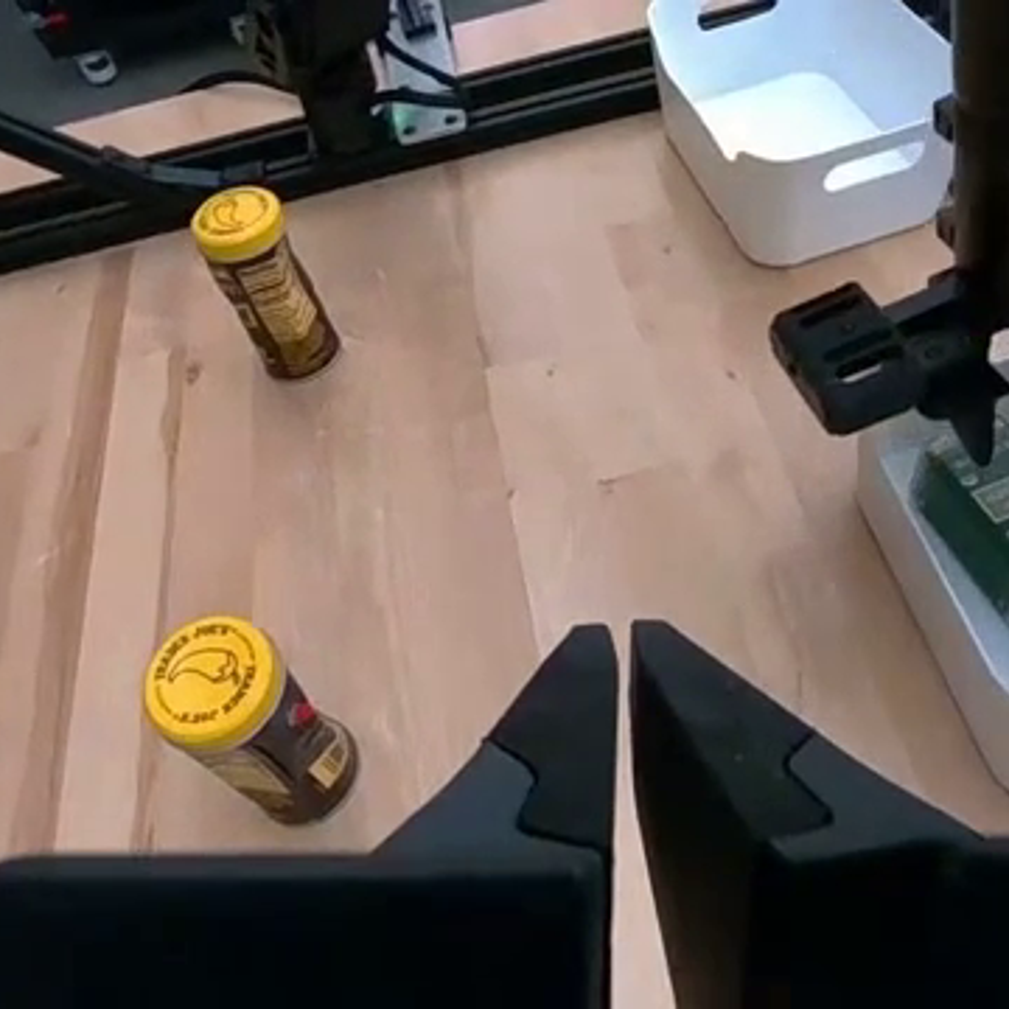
the yellow lid located at (214, 690) how wide
Options: 3.5 cm | 2.4 cm | 7.2 cm | 5.0 cm
5.0 cm
